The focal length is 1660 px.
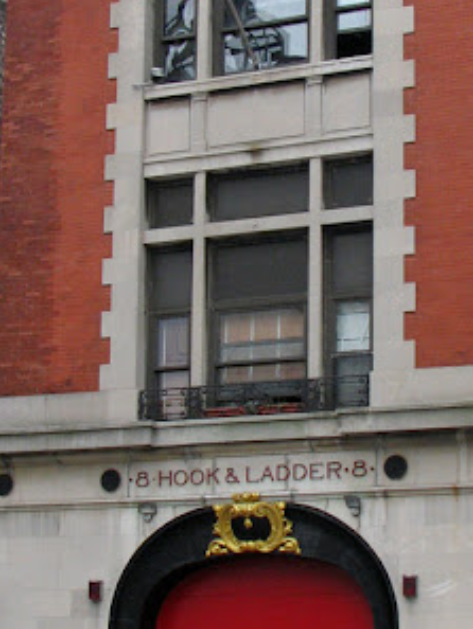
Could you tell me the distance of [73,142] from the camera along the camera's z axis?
2435 cm

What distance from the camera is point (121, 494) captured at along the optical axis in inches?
900

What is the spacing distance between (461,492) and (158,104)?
7.32 m

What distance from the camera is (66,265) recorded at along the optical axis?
24055mm

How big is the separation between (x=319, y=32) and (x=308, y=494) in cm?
649

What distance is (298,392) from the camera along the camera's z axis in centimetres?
2237

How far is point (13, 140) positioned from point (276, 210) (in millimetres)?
4327

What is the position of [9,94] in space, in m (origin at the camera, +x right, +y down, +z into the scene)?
(-3.42, -3.33, 25.00)

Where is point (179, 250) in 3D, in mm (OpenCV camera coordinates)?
(-818, -910, 23739)

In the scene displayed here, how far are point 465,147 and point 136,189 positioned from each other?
4.91 meters

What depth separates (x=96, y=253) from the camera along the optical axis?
2391 cm

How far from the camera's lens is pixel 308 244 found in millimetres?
22859

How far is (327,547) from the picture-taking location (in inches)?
853

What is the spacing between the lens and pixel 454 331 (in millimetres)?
21392

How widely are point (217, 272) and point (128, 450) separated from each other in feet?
9.27

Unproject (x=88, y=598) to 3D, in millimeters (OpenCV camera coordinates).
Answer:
(-1991, 3817, 22785)

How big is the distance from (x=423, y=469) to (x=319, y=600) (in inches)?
97.8

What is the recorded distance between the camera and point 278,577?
2252 centimetres
